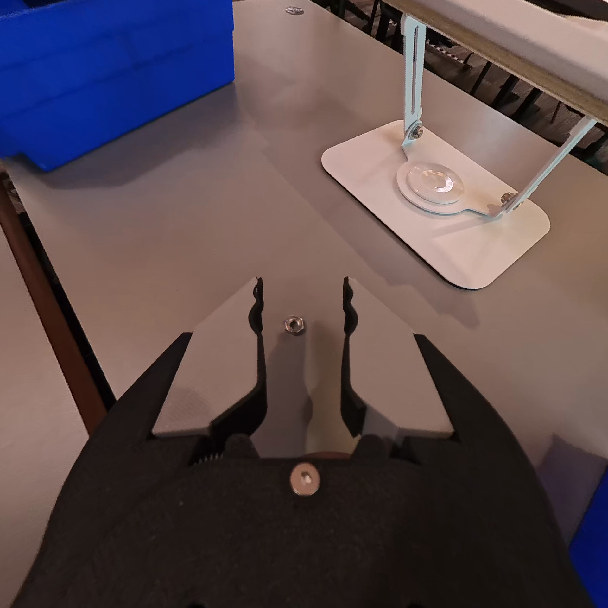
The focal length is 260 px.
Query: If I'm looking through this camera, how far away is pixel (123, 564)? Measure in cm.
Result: 4.0cm
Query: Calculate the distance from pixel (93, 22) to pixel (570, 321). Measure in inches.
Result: 18.9in
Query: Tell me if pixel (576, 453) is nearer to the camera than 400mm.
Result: yep
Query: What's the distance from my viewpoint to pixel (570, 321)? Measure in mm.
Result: 226mm
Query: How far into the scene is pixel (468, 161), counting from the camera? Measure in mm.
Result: 311mm
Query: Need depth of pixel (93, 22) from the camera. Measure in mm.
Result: 211mm
